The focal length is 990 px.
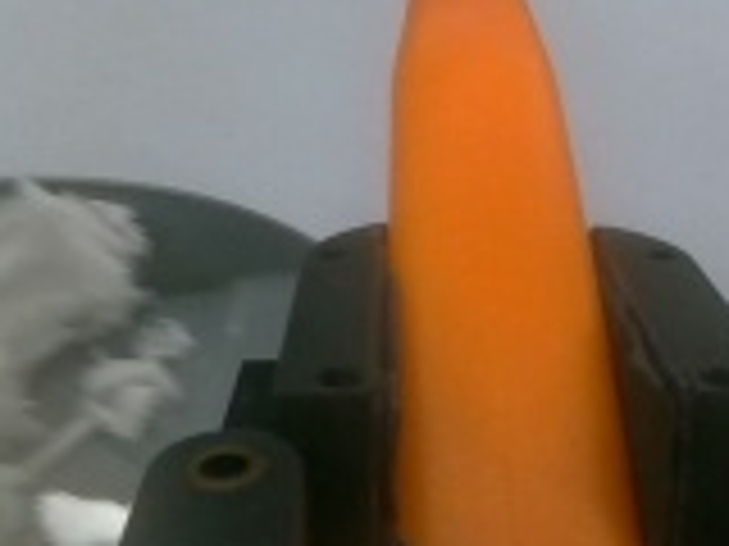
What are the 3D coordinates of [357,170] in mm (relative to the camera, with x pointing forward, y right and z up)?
(263, -1, 27)

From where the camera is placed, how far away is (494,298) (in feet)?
0.323

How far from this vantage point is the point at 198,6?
12.80 inches

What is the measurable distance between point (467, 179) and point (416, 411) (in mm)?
36

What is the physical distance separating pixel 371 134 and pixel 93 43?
0.337ft

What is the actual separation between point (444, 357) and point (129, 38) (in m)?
0.249

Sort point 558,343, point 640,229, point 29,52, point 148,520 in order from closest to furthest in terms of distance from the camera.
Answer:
point 148,520
point 558,343
point 640,229
point 29,52

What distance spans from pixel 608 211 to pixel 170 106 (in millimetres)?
128

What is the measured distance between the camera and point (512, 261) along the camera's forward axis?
0.104 m

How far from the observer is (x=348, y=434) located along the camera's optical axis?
0.260ft

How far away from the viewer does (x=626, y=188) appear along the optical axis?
0.251m

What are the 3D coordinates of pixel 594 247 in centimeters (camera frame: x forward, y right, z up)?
(11.5, 2.7, 0.3)

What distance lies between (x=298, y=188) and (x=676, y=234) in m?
0.096

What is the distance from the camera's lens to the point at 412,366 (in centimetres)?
9.5

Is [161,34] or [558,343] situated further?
[161,34]

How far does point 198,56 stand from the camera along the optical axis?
1.002 ft

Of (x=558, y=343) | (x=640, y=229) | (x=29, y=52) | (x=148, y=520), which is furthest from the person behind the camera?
(x=29, y=52)

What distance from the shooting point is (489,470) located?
0.281 feet

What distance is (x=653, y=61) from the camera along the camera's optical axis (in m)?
0.290

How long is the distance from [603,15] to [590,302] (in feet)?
0.757

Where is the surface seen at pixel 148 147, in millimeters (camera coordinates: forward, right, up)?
(276, -59, 35)

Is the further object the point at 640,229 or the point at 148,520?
the point at 640,229
